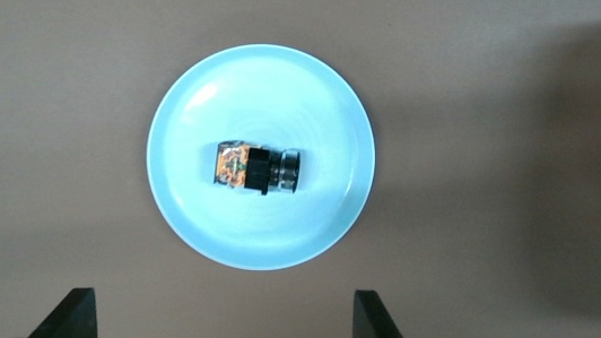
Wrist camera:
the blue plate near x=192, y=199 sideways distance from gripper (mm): 41 left
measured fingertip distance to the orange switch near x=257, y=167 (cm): 18.7
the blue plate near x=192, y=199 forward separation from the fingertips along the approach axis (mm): 214
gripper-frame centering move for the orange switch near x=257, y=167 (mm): 14 right and 31 up
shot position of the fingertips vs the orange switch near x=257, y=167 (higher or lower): lower
